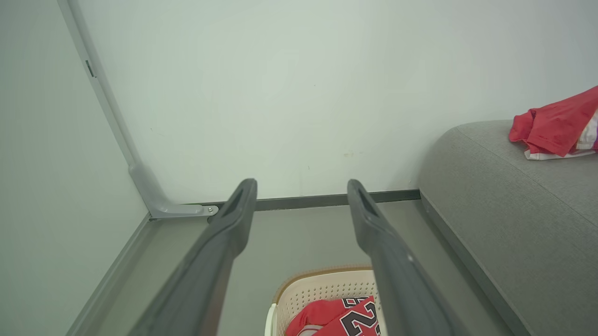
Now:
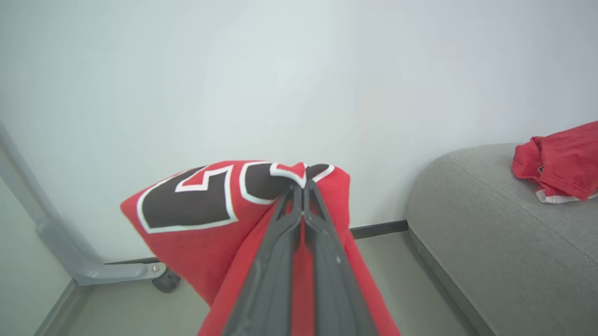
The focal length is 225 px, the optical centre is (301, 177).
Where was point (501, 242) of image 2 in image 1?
[491, 192]
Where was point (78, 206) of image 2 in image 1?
[157, 156]
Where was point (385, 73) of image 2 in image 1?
[402, 53]
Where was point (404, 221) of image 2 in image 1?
[417, 188]
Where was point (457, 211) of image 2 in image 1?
[458, 171]
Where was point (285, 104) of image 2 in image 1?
[318, 79]
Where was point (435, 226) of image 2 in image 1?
[441, 186]
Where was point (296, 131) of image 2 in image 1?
[326, 102]
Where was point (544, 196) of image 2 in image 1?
[529, 153]
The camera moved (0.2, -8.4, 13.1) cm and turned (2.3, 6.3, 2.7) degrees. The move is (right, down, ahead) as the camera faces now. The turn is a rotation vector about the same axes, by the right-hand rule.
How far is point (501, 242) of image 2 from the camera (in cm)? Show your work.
Same point in image 1: (491, 192)
Lens distortion: too large to triangulate
Estimated depth ≈ 39.1 cm
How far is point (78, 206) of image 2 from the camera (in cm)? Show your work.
Same point in image 1: (157, 156)
Lens distortion: too large to triangulate
Estimated depth ≈ 48.0 cm
